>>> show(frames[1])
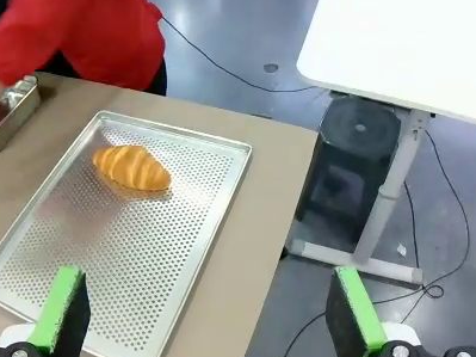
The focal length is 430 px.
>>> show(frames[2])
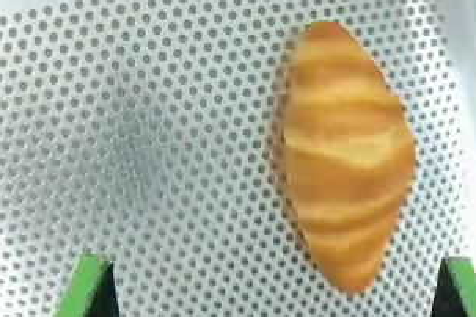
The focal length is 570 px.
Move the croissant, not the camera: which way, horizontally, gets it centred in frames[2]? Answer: left
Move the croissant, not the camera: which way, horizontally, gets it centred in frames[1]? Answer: right
